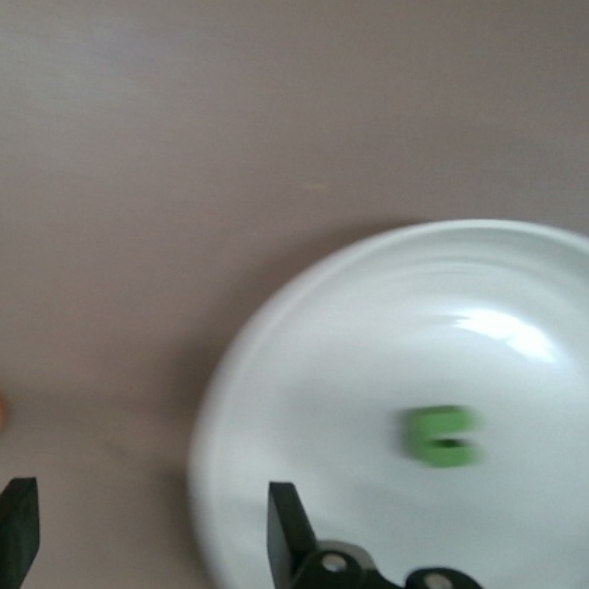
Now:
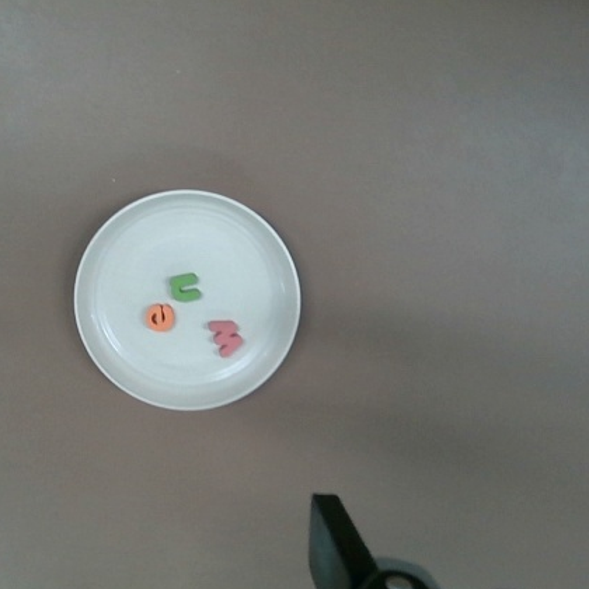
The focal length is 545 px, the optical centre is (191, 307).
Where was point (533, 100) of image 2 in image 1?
out of view
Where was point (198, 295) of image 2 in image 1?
[469, 455]
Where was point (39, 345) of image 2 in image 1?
[95, 518]
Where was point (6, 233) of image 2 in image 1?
[58, 273]
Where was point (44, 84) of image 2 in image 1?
out of view
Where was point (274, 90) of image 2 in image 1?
out of view
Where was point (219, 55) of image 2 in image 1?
out of view
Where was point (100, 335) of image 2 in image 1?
[237, 521]
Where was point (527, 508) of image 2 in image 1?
out of view
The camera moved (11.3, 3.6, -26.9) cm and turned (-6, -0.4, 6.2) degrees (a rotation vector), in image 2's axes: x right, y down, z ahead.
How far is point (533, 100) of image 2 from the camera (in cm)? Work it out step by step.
Same point in image 1: out of view, so can't triangulate
Depth ~ 44.8 cm
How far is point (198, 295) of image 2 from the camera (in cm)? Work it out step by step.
Same point in image 1: (469, 455)
Lens distortion: small
Corrected for the turn = (469, 455) rotated by (6, 0.4, -6.2) degrees = (479, 365)
Shift in x = 479 - 198 = 281 px
Pixels from centre = 479 - 191 = 288 px
Depth = (focal length * move right - pixels from centre * move ahead) / shift = (545 * 11.3 - 288 * (-26.9)) / 281 = (6158.5 - (-7747.2)) / 281 = 13905.7 / 281 = 49.5 cm
